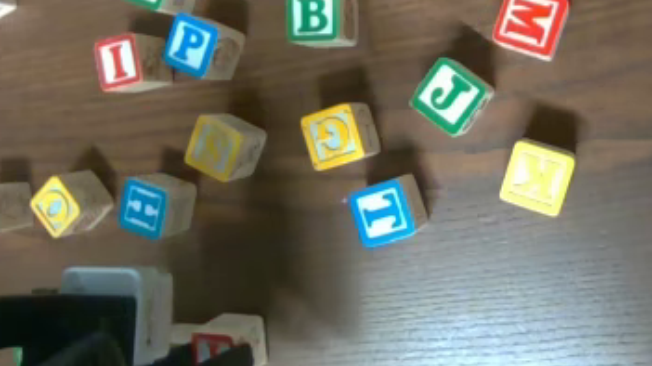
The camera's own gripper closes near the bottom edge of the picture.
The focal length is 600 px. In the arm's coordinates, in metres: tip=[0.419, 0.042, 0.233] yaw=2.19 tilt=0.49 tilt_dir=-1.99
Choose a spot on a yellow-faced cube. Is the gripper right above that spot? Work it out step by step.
Yellow-faced cube: at (337, 129)
Going straight down, the gripper lands at: (526, 212)
Gap right in the image ≈ -0.100 m
Gap up in the image ≈ 0.041 m
Image right, in the arm's axes = (cos(yaw), sin(yaw)) = (cos(2.19), sin(2.19)) = (-0.580, 0.814)
Image up, in the arm's axes = (-sin(yaw), cos(yaw)) = (-0.814, -0.580)
Move = gap right · image right + gap up · image up = -0.100 · (-0.580, 0.814) + 0.041 · (-0.814, -0.580) = (0.025, -0.105) m
New position = tip + move = (0.419, 0.042) + (0.025, -0.105) = (0.444, -0.063) m
Length of the move = √(0.025² + (-0.105)²) = 0.108 m
Lined up (within 0.02 m)? 0.108 ≥ 0.02, so no
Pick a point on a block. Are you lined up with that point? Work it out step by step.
Block: at (539, 171)
Going straight down, the gripper lands at: (526, 212)
Gap right in the image ≈ 0.005 m
Gap up in the image ≈ 0.020 m
Image right, in the arm's axes = (cos(yaw), sin(yaw)) = (cos(2.19), sin(2.19)) = (-0.580, 0.814)
Image up, in the arm's axes = (-sin(yaw), cos(yaw)) = (-0.814, -0.580)
Move = gap right · image right + gap up · image up = 0.005 · (-0.580, 0.814) + 0.020 · (-0.814, -0.580) = (-0.019, -0.008) m
New position = tip + move = (0.419, 0.042) + (-0.019, -0.008) = (0.400, 0.034) m
Length of the move = √((-0.019)² + (-0.008)²) = 0.021 m
Lined up (within 0.02 m)? 0.021 ≥ 0.02, so no
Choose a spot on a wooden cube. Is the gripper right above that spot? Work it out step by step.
Wooden cube: at (225, 145)
Going straight down, the gripper lands at: (526, 212)
Gap right in the image ≈ -0.168 m
Gap up in the image ≈ 0.031 m
Image right, in the arm's axes = (cos(yaw), sin(yaw)) = (cos(2.19), sin(2.19)) = (-0.580, 0.814)
Image up, in the arm's axes = (-sin(yaw), cos(yaw)) = (-0.814, -0.580)
Move = gap right · image right + gap up · image up = -0.168 · (-0.580, 0.814) + 0.031 · (-0.814, -0.580) = (0.072, -0.155) m
New position = tip + move = (0.419, 0.042) + (0.072, -0.155) = (0.491, -0.113) m
Length of the move = √(0.072² + (-0.155)²) = 0.171 m
Lined up (within 0.02 m)? 0.171 ≥ 0.02, so no
